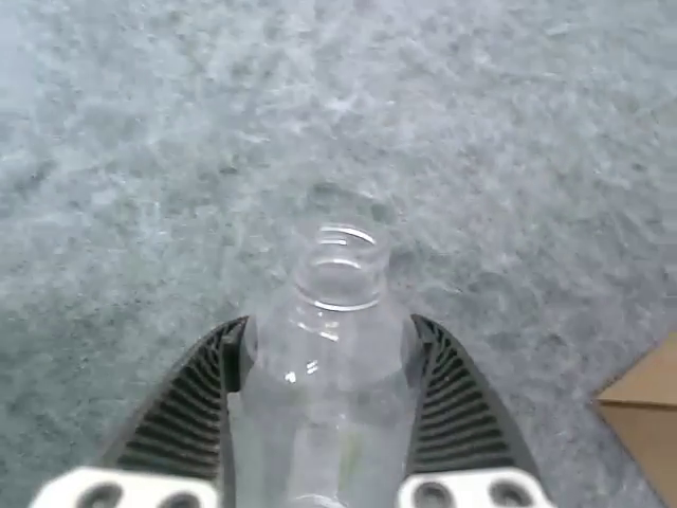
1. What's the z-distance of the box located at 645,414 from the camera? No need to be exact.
18 cm
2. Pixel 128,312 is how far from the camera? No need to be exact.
19 cm
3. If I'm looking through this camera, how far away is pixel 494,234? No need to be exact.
23 cm
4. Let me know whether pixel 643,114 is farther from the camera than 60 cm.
no
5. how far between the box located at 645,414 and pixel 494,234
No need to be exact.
9 cm
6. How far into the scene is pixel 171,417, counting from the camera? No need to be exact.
9 cm
